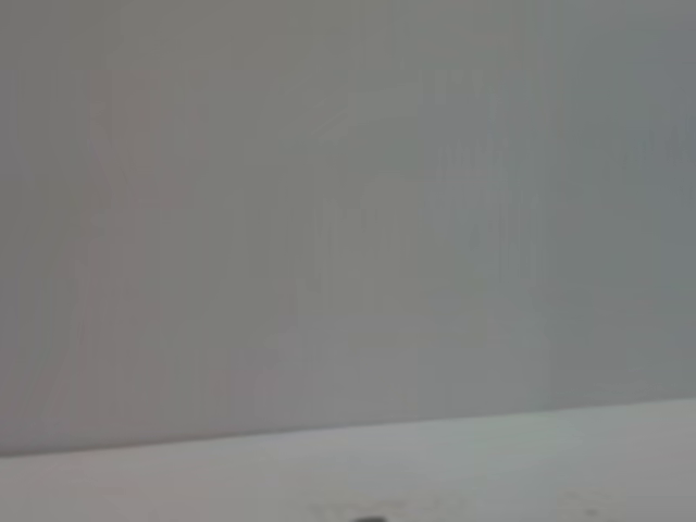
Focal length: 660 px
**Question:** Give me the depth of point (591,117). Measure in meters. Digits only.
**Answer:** 0.529

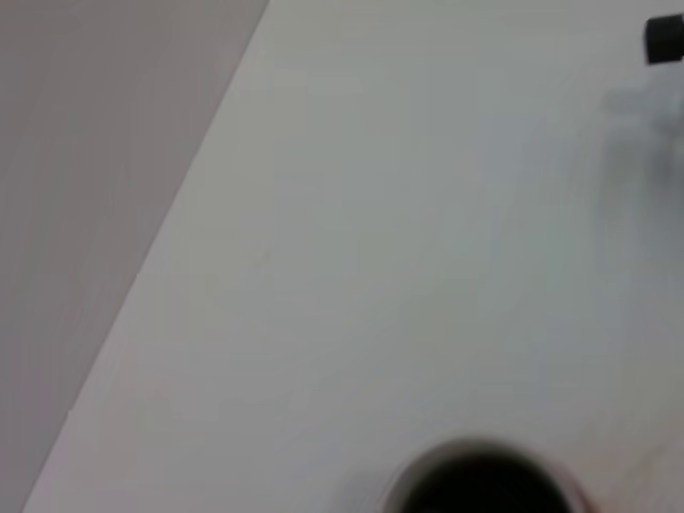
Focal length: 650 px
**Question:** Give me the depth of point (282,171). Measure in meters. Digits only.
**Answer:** 0.494

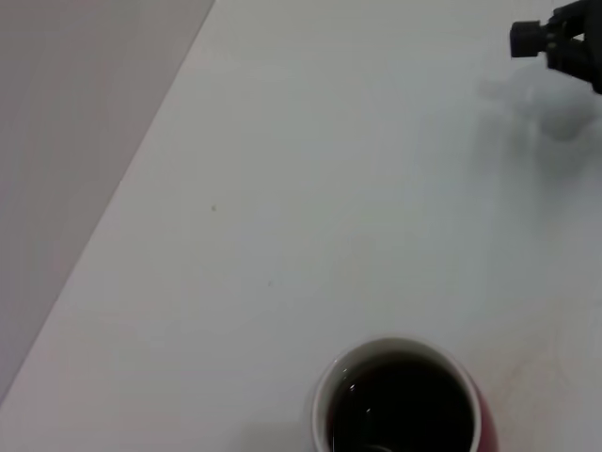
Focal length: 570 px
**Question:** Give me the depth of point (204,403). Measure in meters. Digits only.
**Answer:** 0.400

